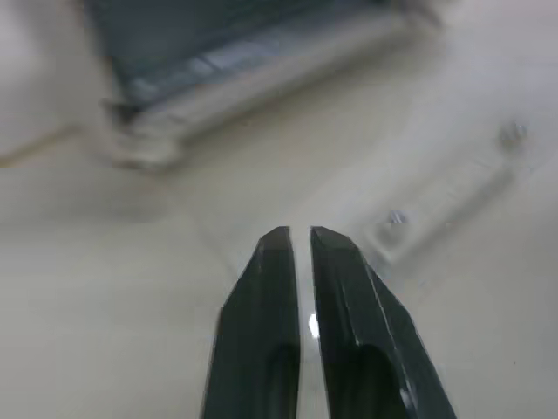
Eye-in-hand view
For the point at x=370, y=323 and the point at x=486, y=170, which is farther from the camera? Reply in plain English. -> The point at x=486, y=170 lies farther out.
For the point at x=355, y=298 and the point at x=426, y=261, which is farther from the camera? Reply in plain English. -> The point at x=426, y=261 lies farther out.
For the point at x=519, y=192 and the point at x=402, y=314, which is farther from the camera? Reply in plain English. -> The point at x=519, y=192 lies farther out.
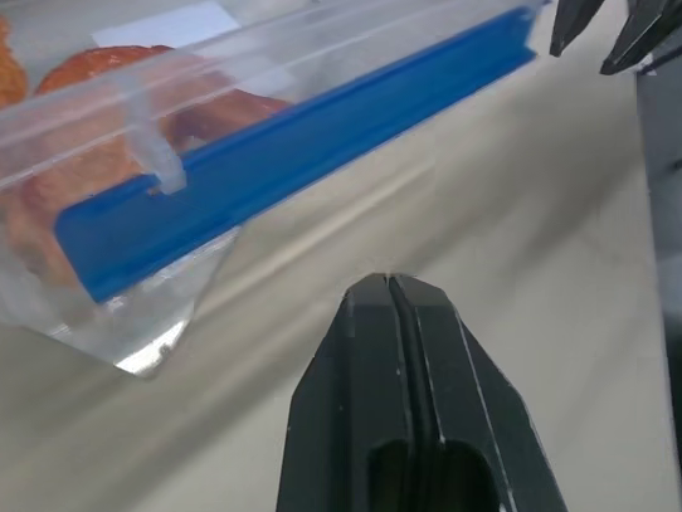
For the point at x=253, y=376 and the point at x=534, y=444, which is farther from the camera? Reply in plain English. -> The point at x=253, y=376 lies farther out.
For the point at x=463, y=264 and the point at x=526, y=450, which is farther from the camera? Reply in plain English. -> The point at x=463, y=264 lies farther out.
For the point at x=453, y=196 and the point at x=174, y=332, which is farther from the camera? Reply in plain English. -> The point at x=453, y=196 lies farther out.
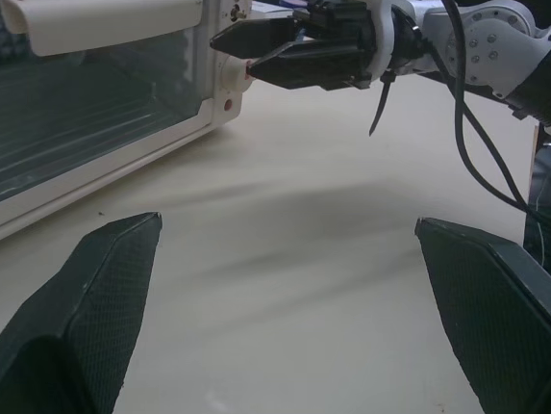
For the point at x=525, y=321 and the point at x=534, y=76, which is farther from the camera? Reply in plain English. -> The point at x=534, y=76 lies farther out.
For the point at x=242, y=32 and the point at x=126, y=0, which is farther from the camera? Reply in plain English. -> The point at x=242, y=32 lies farther out.
For the point at x=270, y=193 and the point at x=357, y=7, which is farther from the camera? Reply in plain English. -> The point at x=270, y=193 lies farther out.
